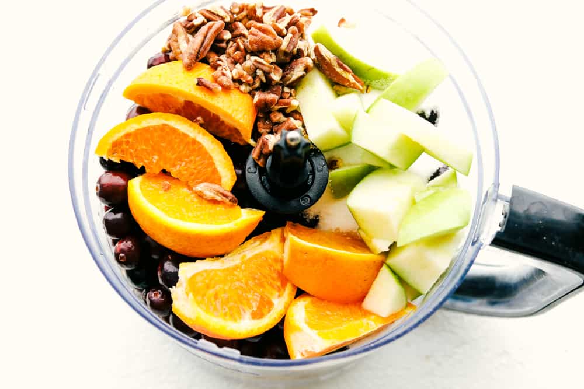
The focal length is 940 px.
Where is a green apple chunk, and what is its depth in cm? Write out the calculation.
Location: (420, 135)
Edges: (370, 107), (470, 163)
Apparent size = sqrt((470 - 370)^2 + (163 - 107)^2) = 115 px
Physical size: about 5.6 cm
Depth = focal length * physical size / apparent size = 940 * 5.6 / 115 = 45.8 cm
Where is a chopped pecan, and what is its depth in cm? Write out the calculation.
Location: (335, 68)
Edges: (312, 49), (362, 91)
Apparent size = sqrt((362 - 312)^2 + (91 - 49)^2) = 65 px
Physical size: about 3.3 cm
Depth = focal length * physical size / apparent size = 940 * 3.3 / 65 = 47.7 cm
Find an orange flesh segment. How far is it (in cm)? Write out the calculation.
Location: (186, 202)
Edges: (140, 185), (233, 220)
Apparent size = sqrt((233 - 140)^2 + (220 - 185)^2) = 99 px
Physical size: about 4.8 cm
Depth = focal length * physical size / apparent size = 940 * 4.8 / 99 = 45.6 cm
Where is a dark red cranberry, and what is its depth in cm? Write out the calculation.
Location: (169, 270)
Edges: (166, 288), (170, 253)
Apparent size = sqrt((170 - 166)^2 + (288 - 253)^2) = 35 px
Physical size: about 1.7 cm
Depth = focal length * physical size / apparent size = 940 * 1.7 / 35 = 45.7 cm
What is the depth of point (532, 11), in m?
0.63
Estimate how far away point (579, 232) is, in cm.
43.9
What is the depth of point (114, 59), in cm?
50.7
